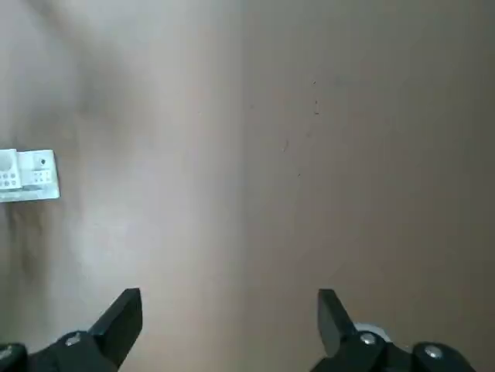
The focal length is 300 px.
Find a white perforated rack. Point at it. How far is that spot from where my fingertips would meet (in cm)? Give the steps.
Where the fingertips would meet: at (232, 292), depth: about 15.6 cm
White perforated rack: at (28, 172), depth: about 61.0 cm
Forward = object depth - fingertip depth = 61.0 - 15.6 = 45.4 cm
Right of the fingertips: about -44.4 cm
Down from the fingertips: about -8.5 cm
Distance = sqrt(forward^2 + right^2 + down^2) = sqrt(45.4^2 + (-44.4)^2 + (-8.5)^2) = 64.1 cm
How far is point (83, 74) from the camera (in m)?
0.593
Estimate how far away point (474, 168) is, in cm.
56.1
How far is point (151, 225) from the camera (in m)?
0.618
